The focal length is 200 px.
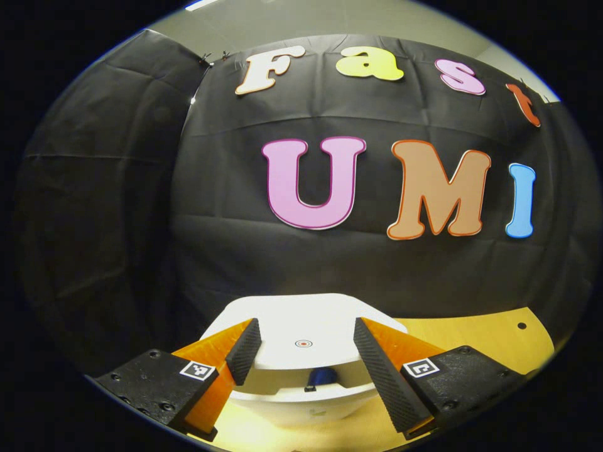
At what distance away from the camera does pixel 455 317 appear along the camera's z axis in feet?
1.585

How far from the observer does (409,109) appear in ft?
1.354

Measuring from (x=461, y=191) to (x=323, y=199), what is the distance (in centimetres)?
40.0

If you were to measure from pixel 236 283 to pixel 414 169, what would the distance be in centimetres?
72.3

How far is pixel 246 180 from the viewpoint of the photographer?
0.593 m

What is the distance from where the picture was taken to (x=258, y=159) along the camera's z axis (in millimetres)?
569

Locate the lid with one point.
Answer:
(306,327)

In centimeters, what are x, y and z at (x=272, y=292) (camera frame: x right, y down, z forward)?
(-10.1, 26.5, 65.9)

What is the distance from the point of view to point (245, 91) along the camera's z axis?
0.554 metres

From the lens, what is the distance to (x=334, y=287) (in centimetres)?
58.7

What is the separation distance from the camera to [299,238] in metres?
0.575

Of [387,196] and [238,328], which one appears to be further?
[387,196]

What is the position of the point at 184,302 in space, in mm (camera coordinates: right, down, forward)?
(-556, 406, 756)

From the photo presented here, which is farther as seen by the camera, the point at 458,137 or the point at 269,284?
the point at 269,284

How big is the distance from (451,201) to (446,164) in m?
0.115

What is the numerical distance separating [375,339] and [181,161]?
864mm

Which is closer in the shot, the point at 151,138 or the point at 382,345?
the point at 382,345

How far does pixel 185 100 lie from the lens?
1.903 ft
